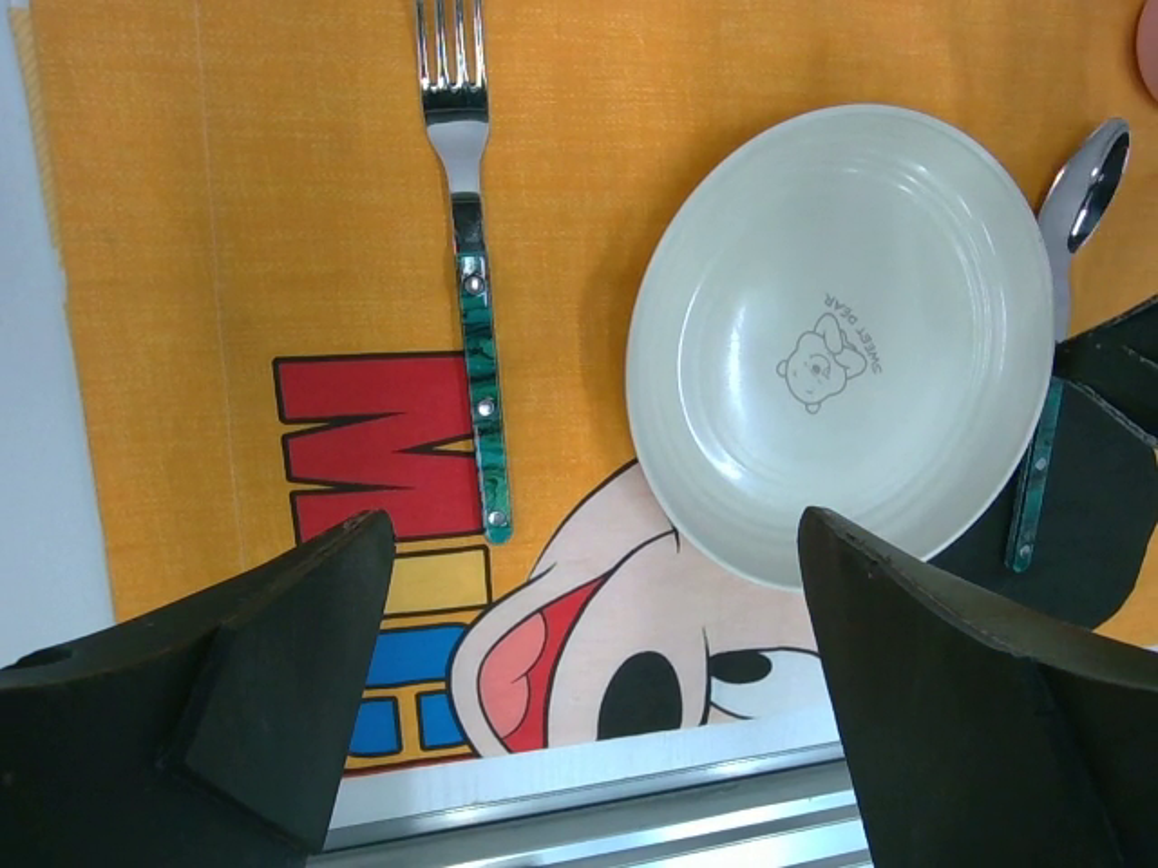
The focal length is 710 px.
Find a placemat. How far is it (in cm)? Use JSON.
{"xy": [256, 234], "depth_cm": 24.6}
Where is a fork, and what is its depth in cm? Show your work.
Pixel: (456, 113)
Edges: (449, 38), (481, 518)
Apparent size = sqrt((481 - 449)^2 + (518 - 38)^2) = 481 px
Actual size ≈ 17.8 cm
Depth = focal length * actual size / apparent size = 710 * 17.8 / 481 = 26.3 cm
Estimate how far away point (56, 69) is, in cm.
22.3
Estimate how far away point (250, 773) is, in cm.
9.0
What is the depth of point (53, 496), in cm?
24.8
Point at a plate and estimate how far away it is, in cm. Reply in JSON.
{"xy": [842, 339], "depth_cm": 30.6}
